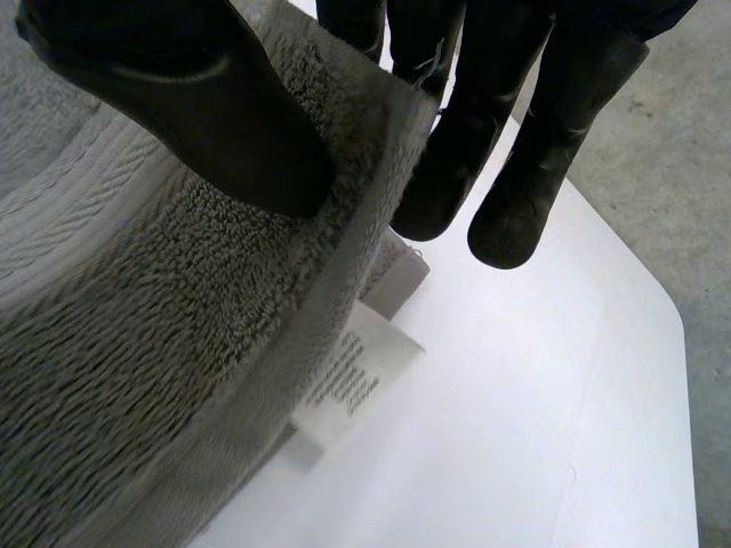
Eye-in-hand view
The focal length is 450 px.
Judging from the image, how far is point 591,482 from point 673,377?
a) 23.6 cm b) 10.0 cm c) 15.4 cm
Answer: a
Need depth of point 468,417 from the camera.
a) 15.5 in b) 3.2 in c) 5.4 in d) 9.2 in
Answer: d
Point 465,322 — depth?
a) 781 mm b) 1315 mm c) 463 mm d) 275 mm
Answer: d
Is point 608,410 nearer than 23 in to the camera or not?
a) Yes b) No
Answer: a
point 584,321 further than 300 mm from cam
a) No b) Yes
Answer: b
